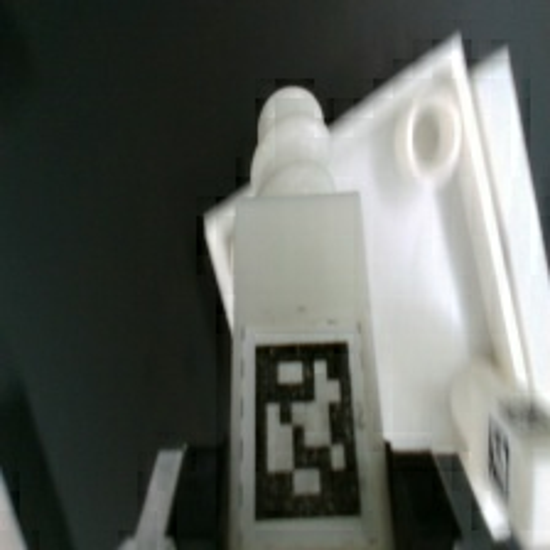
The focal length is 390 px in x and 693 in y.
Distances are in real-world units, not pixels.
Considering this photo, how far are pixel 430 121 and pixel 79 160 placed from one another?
23.3 centimetres

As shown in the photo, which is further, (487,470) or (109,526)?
(109,526)

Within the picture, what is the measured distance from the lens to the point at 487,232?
25.0cm

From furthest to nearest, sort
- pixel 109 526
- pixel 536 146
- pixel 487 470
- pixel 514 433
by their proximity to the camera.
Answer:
pixel 109 526, pixel 536 146, pixel 487 470, pixel 514 433

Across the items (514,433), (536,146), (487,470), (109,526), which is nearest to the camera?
(514,433)

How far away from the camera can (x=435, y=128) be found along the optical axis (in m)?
0.257

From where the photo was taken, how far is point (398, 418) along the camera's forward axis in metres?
0.278

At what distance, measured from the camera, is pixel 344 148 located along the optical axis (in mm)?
258

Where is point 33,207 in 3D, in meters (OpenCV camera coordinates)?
(-0.167, -0.024, 0.264)

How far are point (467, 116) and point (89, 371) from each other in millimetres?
273

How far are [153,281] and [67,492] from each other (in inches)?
4.41

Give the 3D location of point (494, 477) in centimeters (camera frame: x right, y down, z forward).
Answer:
(12.6, 6.8, 22.7)

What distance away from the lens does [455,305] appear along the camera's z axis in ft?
0.883

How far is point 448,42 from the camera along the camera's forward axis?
0.256 meters

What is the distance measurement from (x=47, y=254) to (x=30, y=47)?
77 millimetres

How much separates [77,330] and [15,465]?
7.7 cm

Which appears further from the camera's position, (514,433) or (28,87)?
(28,87)

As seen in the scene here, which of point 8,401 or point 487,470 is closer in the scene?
point 487,470

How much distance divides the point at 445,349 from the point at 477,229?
5.1 cm

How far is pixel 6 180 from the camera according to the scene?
26.2 centimetres

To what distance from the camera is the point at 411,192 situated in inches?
10.31

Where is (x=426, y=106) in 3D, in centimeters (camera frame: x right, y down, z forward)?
(9.5, -6.0, 25.3)

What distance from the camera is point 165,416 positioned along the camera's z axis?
0.281 metres
